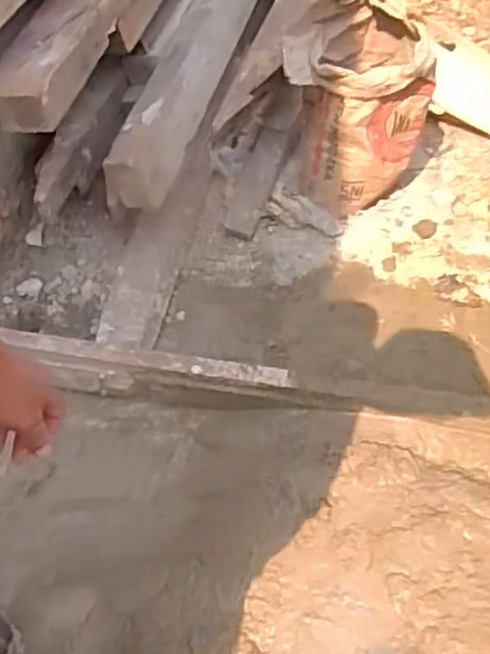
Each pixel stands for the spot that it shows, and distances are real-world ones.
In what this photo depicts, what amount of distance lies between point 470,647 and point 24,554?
0.796 metres

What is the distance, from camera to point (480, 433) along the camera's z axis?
1403 millimetres

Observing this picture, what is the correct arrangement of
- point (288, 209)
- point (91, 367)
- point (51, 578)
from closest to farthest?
point (51, 578)
point (91, 367)
point (288, 209)

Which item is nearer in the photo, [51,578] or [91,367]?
[51,578]

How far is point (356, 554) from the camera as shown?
1246 millimetres

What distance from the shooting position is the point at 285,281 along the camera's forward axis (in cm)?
173.6

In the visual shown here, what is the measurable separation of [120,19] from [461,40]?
1.380 m

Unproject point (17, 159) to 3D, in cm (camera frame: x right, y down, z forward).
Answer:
(-54.3, -40.3, 175.0)

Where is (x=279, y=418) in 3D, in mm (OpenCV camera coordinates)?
(70, 182, 1468)

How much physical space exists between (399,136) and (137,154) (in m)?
0.637

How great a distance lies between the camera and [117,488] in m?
1.461

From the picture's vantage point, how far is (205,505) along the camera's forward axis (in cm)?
138.4

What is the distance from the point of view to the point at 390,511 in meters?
1.281

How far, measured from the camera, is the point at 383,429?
55.63 inches

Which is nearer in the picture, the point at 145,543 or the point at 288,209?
the point at 145,543

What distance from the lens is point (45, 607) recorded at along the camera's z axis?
1.286 metres

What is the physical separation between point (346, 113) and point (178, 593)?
1.092m

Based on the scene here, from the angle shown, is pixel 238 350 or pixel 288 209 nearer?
pixel 238 350

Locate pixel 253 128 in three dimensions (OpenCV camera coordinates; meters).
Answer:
(0.024, -0.547, 1.966)

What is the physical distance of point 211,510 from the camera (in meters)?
1.370

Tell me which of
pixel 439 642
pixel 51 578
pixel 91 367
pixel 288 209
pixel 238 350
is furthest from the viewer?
pixel 288 209

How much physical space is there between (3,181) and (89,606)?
38.04 inches

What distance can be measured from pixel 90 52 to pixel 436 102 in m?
1.097
